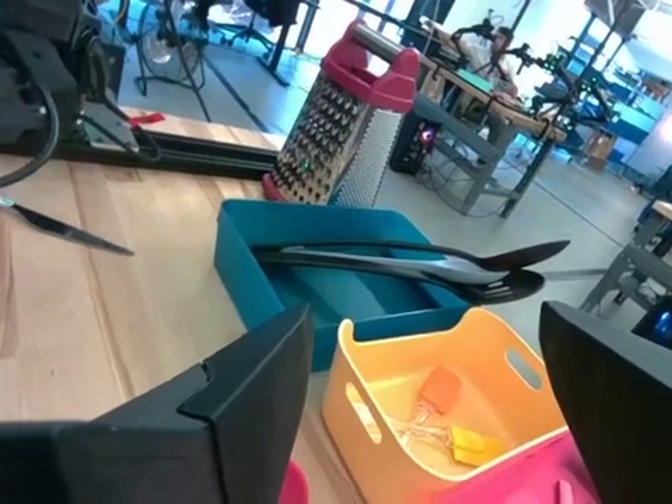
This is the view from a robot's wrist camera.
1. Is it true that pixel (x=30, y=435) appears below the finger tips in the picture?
Yes.
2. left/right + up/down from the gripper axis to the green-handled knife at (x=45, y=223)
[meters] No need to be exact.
0.33 m to the left, then 0.07 m down.
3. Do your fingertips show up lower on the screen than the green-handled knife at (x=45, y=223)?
Yes.
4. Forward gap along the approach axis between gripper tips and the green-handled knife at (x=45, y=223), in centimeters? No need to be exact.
30 cm.
